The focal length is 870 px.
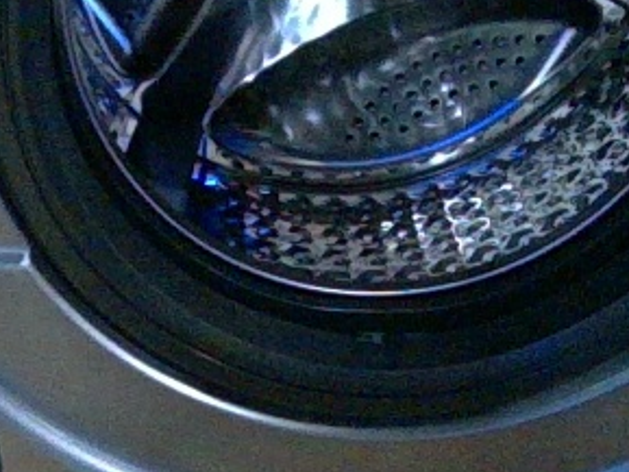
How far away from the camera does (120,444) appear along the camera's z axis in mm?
468

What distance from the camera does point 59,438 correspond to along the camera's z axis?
0.460 m

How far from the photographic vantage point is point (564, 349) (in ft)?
1.533

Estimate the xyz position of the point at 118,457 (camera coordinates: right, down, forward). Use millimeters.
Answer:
(-109, 124, 472)

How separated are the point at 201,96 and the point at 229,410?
401 millimetres

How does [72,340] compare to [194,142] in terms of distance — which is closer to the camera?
[72,340]

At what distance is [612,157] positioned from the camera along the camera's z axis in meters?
0.554

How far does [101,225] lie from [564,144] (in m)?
0.385

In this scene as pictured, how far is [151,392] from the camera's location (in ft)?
1.476

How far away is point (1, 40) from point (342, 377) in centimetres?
24.4

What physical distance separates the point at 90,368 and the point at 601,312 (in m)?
0.267

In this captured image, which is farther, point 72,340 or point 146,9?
point 146,9

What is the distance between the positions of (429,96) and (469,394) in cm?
38.7

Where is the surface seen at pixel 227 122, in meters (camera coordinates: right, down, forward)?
(-0.078, -0.100, 0.778)

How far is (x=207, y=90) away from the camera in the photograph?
0.791 meters

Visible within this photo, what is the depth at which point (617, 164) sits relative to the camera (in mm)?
536

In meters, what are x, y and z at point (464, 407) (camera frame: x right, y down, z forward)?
(0.081, 0.094, 0.474)

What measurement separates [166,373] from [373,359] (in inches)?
4.53

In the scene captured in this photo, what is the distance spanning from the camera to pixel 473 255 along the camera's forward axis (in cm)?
53.8

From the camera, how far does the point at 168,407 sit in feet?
1.494
